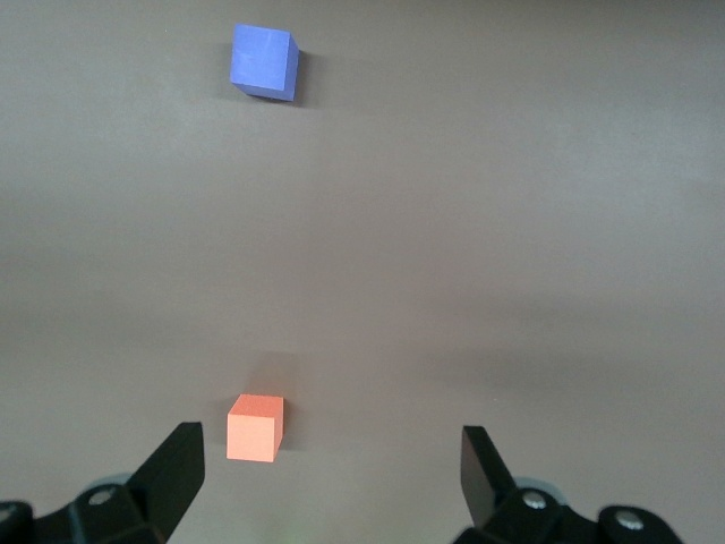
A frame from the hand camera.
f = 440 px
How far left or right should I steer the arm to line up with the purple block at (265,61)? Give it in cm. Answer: left: 9.3
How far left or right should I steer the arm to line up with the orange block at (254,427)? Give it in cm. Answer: left: 12.6
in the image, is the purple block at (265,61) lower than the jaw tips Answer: no
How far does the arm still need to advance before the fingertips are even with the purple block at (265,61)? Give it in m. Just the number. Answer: 0.334
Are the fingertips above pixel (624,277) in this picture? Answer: no
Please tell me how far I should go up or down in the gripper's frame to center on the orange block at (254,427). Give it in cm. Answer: down: 18.0
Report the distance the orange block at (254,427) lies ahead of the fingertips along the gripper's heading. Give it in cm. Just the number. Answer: 37.3
